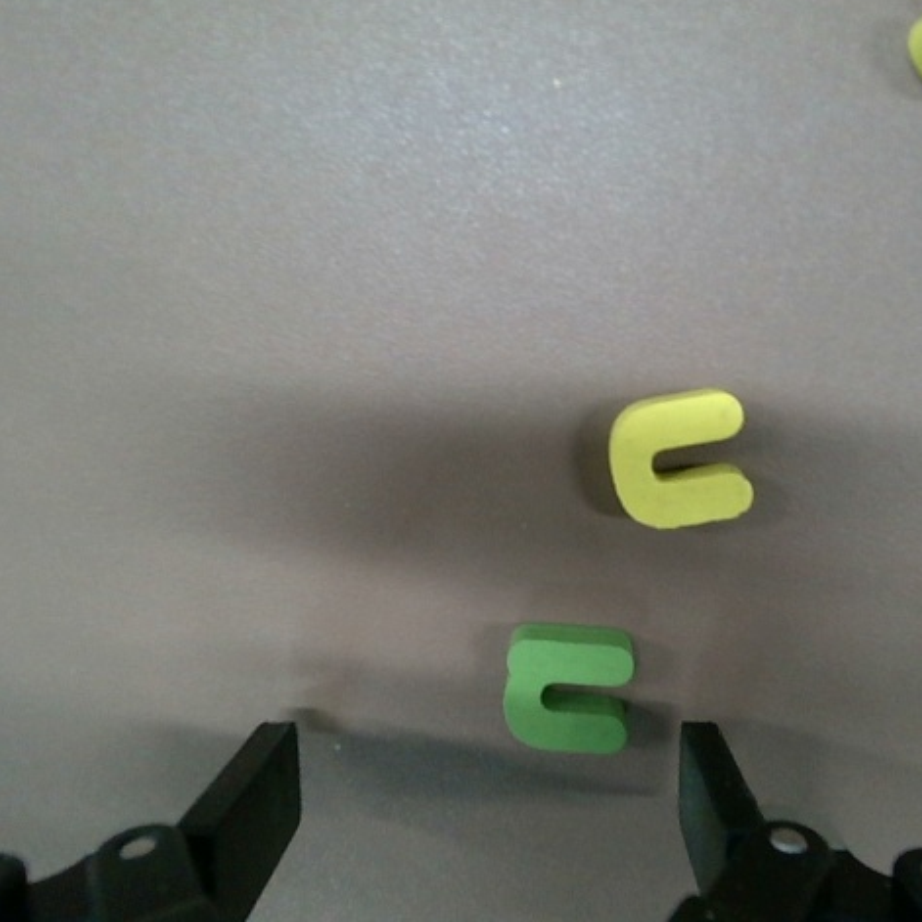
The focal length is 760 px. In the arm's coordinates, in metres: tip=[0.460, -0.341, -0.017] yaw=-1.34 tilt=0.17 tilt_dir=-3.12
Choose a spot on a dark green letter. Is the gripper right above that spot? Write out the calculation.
Dark green letter: at (535, 684)
Where the gripper would land: (488, 747)
Error right in the picture ≈ 0.011 m
Error up in the picture ≈ 0.023 m
Picture right, in the arm's axes = (cos(yaw), sin(yaw)) = (cos(-1.34), sin(-1.34)) = (0.229, -0.973)
Picture up, in the arm's axes = (-sin(yaw), cos(yaw)) = (0.973, 0.229)
Move = error right × picture right + error up × picture up = 0.011 × (0.229, -0.973) + 0.023 × (0.973, 0.229) = (0.025, -0.005) m
Target = tip + move = (0.460, -0.341) + (0.025, -0.005) = (0.485, -0.346) m
Length of the move = √(0.025² + (-0.005)²) = 0.025 m
Lined up (within 0.02 m)? 0.025 ≥ 0.02, so no
